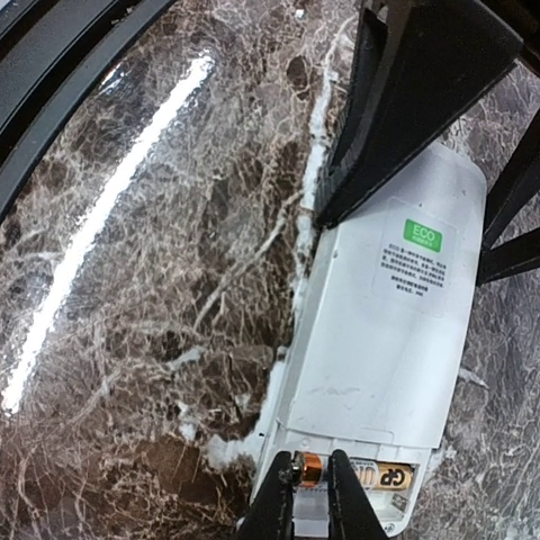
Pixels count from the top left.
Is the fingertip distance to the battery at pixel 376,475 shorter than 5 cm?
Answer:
yes
